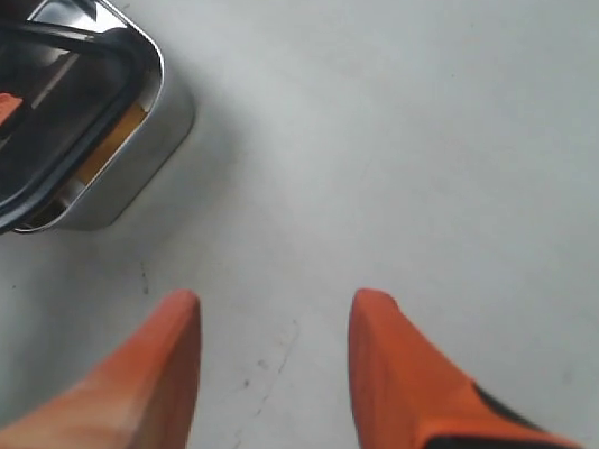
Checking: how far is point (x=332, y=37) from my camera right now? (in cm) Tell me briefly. Point (x=332, y=37) has a depth from the camera of 37.1 cm.
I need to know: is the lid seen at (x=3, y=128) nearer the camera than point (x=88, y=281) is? yes
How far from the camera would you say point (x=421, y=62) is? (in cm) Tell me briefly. From the viewpoint of this photo, point (x=421, y=62) is 34.8 cm away.
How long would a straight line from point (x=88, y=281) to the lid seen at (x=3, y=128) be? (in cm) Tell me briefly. Between point (x=88, y=281) and the lid seen at (x=3, y=128), the distance is 11.8 cm.
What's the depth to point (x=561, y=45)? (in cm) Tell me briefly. The estimated depth of point (x=561, y=45) from the camera is 32.4 cm.
